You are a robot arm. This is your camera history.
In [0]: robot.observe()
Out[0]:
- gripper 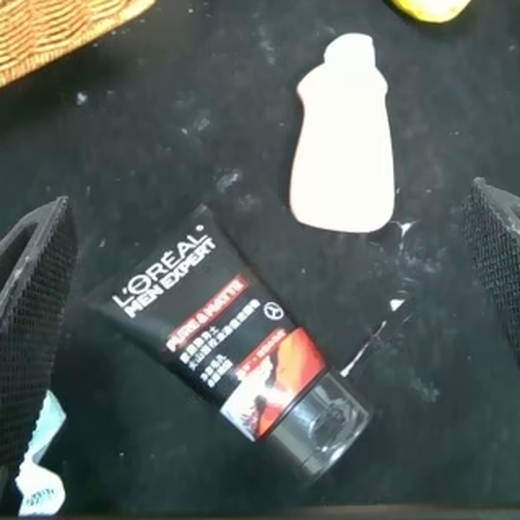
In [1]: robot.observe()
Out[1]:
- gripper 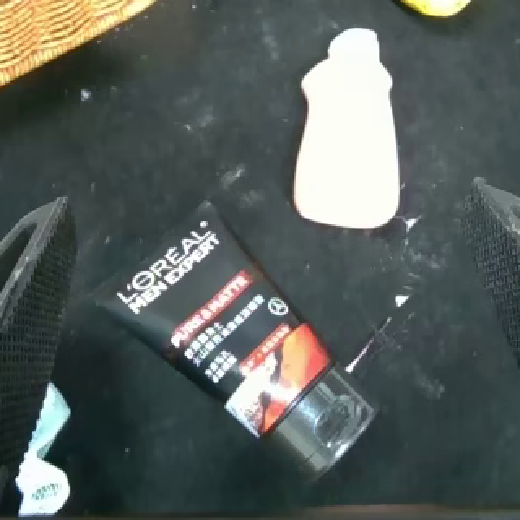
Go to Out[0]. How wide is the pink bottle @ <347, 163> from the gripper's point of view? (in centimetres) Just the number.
5.1

